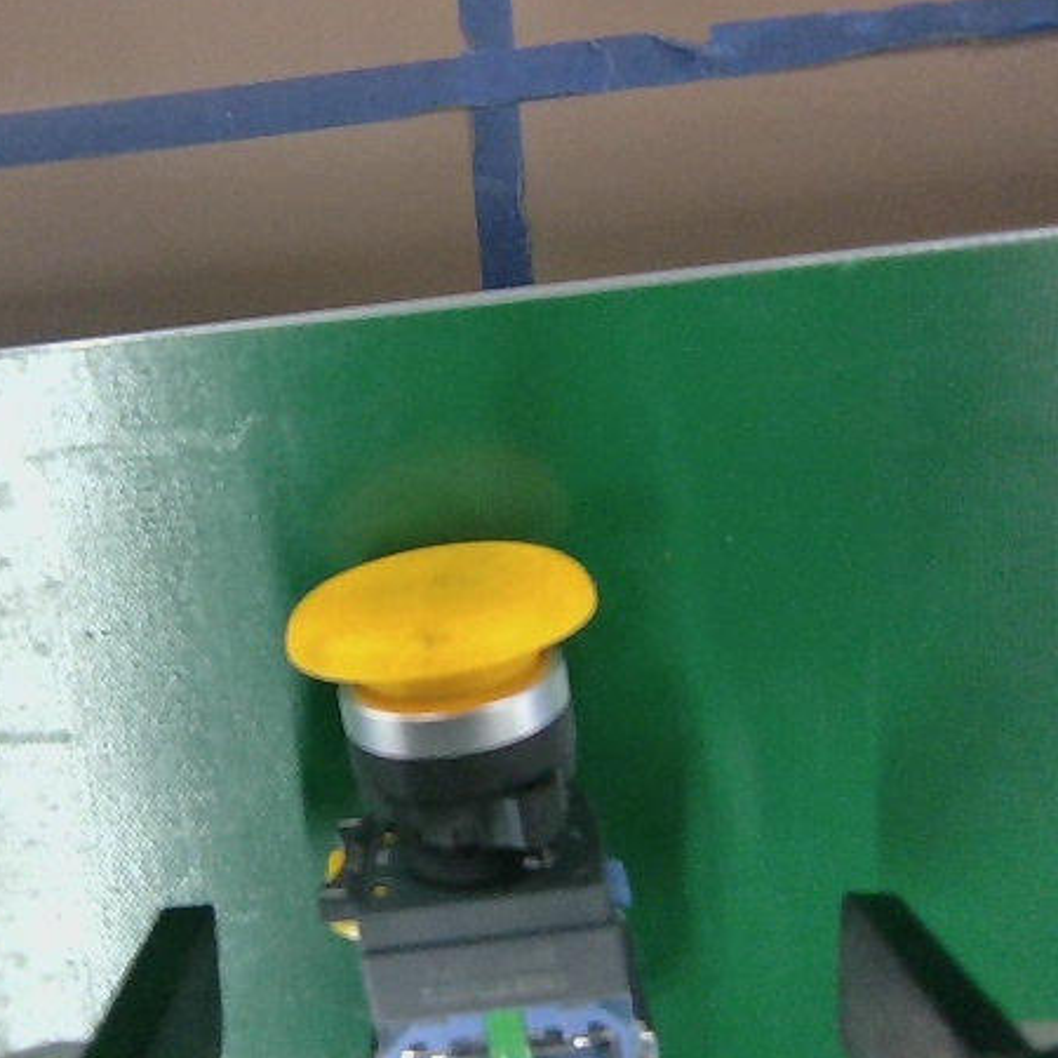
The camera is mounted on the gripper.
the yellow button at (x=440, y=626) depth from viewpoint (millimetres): 144
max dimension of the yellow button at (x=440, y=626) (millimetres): 43
